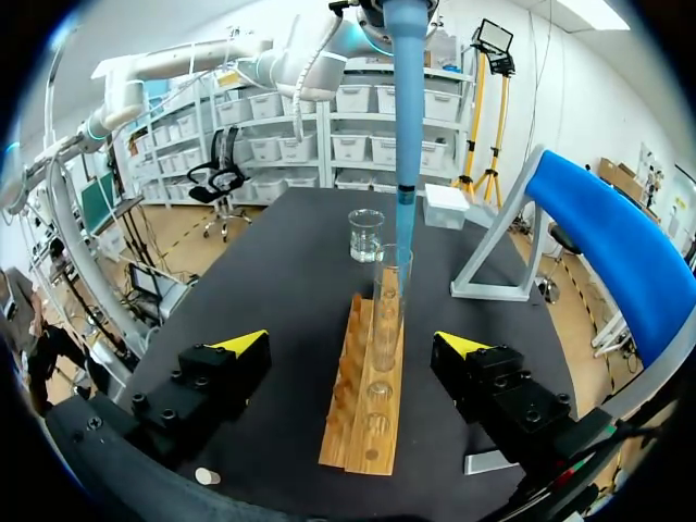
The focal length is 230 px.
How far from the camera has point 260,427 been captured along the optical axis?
0.194m

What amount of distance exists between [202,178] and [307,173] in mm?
1244

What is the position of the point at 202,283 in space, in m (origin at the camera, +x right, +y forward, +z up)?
(-0.295, 0.381, -0.058)

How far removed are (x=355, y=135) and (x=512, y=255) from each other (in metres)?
1.566

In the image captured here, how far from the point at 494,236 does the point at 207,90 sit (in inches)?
108.24

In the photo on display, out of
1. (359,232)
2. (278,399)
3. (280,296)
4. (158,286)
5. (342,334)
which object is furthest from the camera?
(158,286)

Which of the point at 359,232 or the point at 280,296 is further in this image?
the point at 359,232

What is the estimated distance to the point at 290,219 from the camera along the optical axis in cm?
57.4

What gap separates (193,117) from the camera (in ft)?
5.675

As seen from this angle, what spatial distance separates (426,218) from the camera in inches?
21.45

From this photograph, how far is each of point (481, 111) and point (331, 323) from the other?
7.582ft

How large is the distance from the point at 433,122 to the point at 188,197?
2.897 metres

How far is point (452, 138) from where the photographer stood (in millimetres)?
1842

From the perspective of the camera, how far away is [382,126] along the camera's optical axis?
1.889 metres

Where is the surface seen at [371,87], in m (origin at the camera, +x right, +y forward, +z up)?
(0.147, 1.447, 1.299)

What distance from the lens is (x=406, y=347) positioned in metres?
0.290

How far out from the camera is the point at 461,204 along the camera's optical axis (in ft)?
1.668

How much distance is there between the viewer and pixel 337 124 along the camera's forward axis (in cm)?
189.0

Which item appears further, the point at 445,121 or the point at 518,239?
the point at 518,239

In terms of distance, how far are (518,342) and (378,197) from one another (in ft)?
1.792

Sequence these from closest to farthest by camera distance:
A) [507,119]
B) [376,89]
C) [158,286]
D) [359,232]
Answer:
[359,232] < [158,286] < [376,89] < [507,119]

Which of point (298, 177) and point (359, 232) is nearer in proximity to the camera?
point (359, 232)

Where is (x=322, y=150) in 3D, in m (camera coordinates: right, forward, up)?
(-0.252, 1.774, 0.864)
